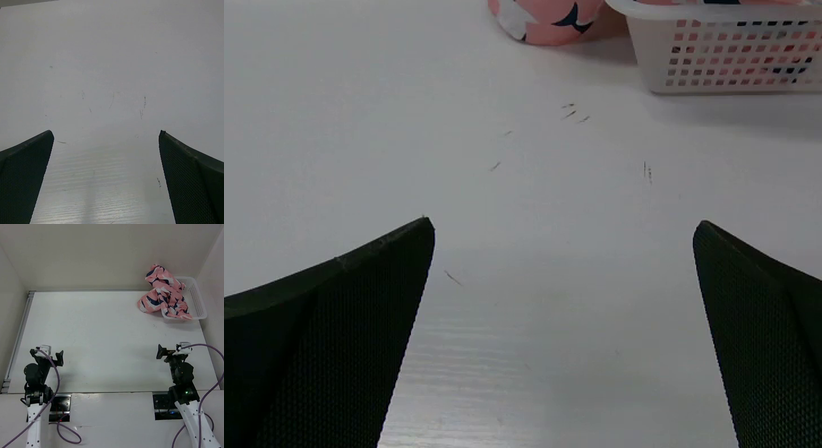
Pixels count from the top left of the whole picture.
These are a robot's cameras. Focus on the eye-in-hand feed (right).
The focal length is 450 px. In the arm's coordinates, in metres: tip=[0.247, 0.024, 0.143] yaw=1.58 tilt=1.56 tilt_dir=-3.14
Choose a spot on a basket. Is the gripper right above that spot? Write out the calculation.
Basket: pixel (762, 48)
Going straight down, the gripper lands at: (587, 357)
Error right in the image ≈ 0.134 m
Error up in the image ≈ 0.198 m
Image right, in the arm's axes = (cos(yaw), sin(yaw)) = (cos(1.58), sin(1.58)) = (-0.009, 1.000)
Image up, in the arm's axes = (-sin(yaw), cos(yaw)) = (-1.000, -0.009)
Move = error right · image right + error up · image up = 0.134 · (-0.009, 1.000) + 0.198 · (-1.000, -0.009) = (-0.199, 0.132) m
New position = tip + move = (0.247, 0.024) + (-0.199, 0.132) = (0.048, 0.156) m
Length of the move = √((-0.199)² + 0.132²) = 0.239 m
Lined up (within 0.02 m)? 0.239 ≥ 0.02, so no
